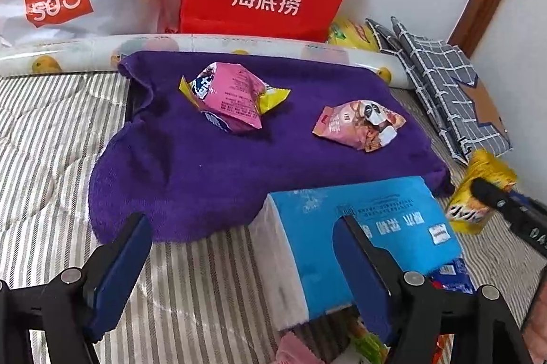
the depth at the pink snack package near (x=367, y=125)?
About 29.1 centimetres.
